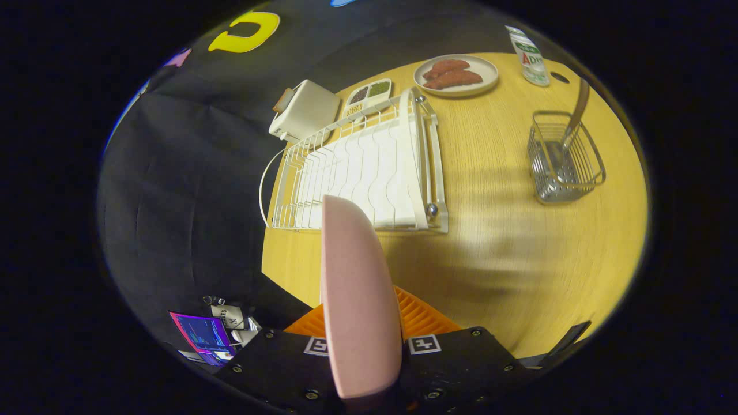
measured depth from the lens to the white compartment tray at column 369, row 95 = 0.421 m
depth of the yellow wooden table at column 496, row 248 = 0.207 m
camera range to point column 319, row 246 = 0.417 m
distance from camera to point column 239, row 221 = 0.805 m
